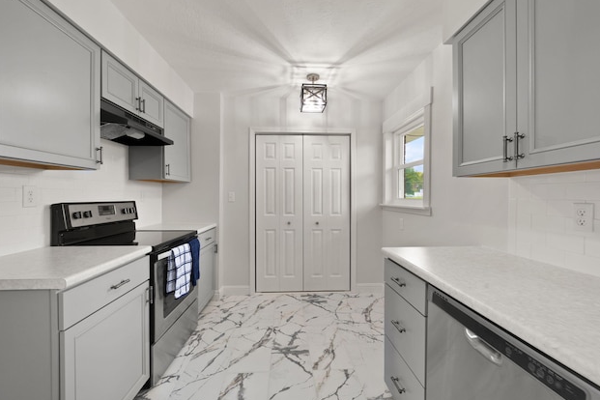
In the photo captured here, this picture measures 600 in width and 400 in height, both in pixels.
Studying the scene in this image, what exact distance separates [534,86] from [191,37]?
218 centimetres

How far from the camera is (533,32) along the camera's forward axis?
43.2 inches

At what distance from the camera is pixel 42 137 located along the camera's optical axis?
1.36 metres

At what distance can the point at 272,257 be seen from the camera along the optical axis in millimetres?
3541

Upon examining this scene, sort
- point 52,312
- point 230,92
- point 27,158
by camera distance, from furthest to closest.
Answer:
point 230,92 > point 27,158 > point 52,312

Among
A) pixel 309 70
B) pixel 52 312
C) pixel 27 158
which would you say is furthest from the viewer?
pixel 309 70

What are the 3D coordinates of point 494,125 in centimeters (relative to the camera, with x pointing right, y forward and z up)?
(87, 131, 33)

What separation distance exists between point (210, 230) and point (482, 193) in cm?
251

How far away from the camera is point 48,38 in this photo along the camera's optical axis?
4.52 feet

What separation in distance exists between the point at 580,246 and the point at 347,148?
254 cm

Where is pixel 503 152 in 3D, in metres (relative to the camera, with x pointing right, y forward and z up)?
(0.85, 1.23, 0.20)

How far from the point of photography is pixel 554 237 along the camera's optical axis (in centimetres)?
138

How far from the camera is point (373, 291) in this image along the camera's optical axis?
3570 millimetres

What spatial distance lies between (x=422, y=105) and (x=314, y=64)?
103cm

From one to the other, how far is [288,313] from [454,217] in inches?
70.8

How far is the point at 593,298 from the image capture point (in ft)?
3.14

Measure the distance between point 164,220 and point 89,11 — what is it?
215 cm

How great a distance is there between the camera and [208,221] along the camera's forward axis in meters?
3.31

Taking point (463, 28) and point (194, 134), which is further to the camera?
point (194, 134)

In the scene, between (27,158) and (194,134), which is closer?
(27,158)

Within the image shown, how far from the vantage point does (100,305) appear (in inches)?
51.0

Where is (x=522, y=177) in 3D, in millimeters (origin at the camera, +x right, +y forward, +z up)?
(1193, 1576, 121)

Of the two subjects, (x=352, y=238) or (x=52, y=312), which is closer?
(x=52, y=312)
